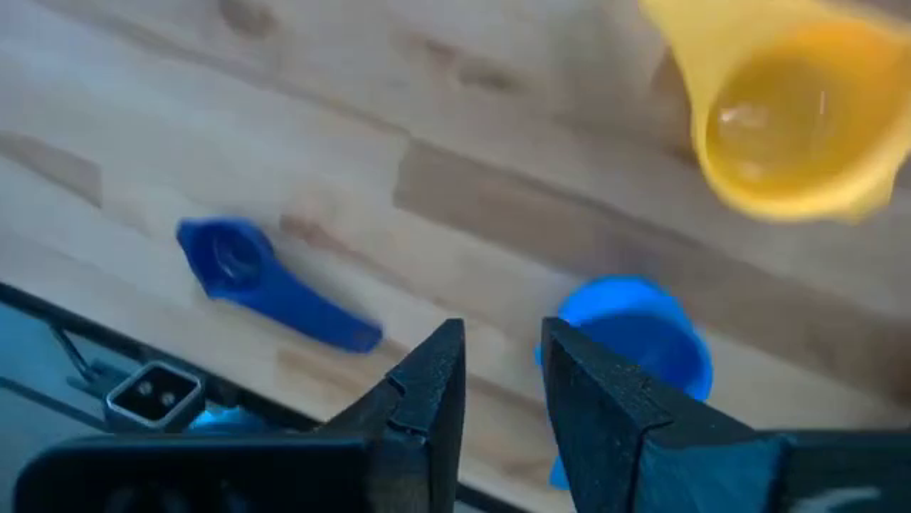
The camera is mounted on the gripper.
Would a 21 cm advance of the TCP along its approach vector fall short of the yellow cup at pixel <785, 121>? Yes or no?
No.
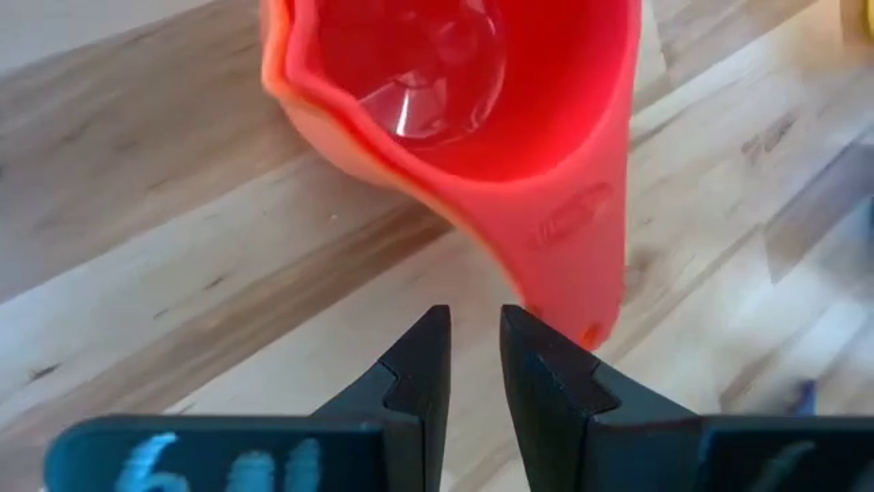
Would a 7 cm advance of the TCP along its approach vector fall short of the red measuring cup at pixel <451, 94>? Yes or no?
No.
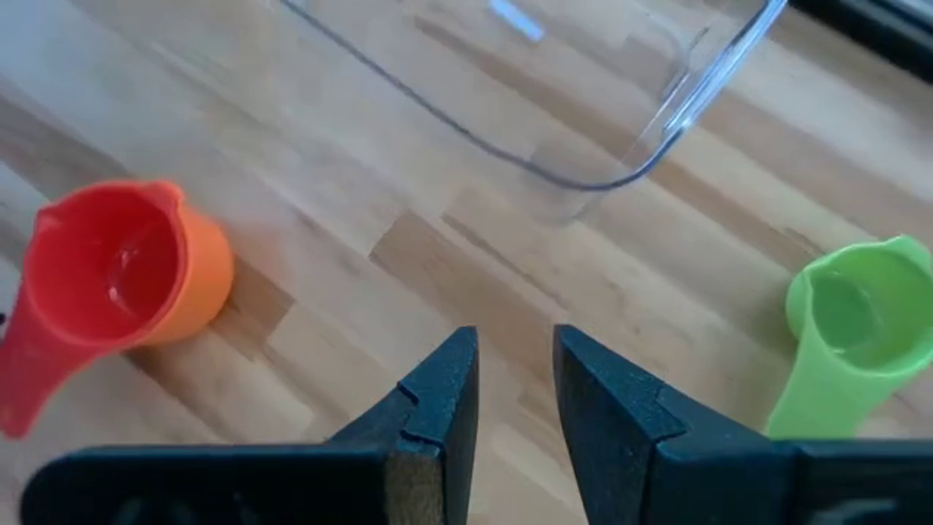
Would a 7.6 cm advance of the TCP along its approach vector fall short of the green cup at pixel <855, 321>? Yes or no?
Yes.
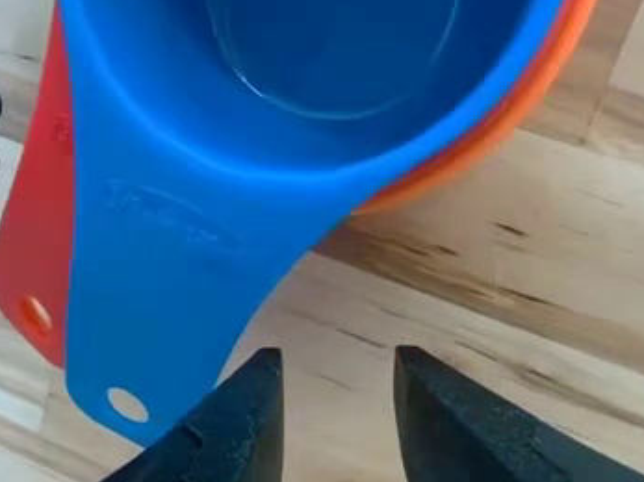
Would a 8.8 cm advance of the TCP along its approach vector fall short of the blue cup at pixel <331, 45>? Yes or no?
No.
